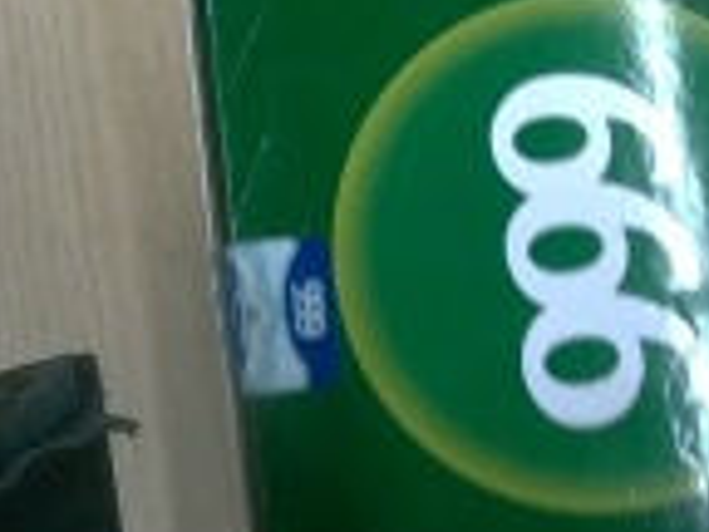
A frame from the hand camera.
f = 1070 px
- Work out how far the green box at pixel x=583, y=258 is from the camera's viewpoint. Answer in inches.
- 4.2 in
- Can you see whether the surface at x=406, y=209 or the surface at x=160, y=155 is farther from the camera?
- The surface at x=160, y=155
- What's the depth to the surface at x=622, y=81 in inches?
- 4.4 in
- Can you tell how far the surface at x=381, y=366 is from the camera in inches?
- 4.2 in
